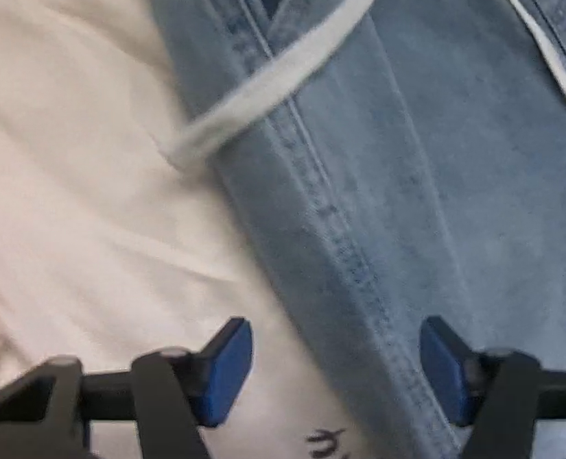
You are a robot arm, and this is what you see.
Which is the more faraway one, pixel (333, 24) or pixel (440, 119)? Pixel (440, 119).
What's the distance from my viewpoint to pixel (527, 122) (millimetres)? No need to be exact. 234 millimeters.
Is pixel (455, 205) more remote from the camera than pixel (373, 137)? Yep.
Less than 100 millimeters from the camera: is that where pixel (373, 348) is? Nope.
What's the depth to pixel (396, 115) (millimetres)? No need to be exact. 183 millimeters.
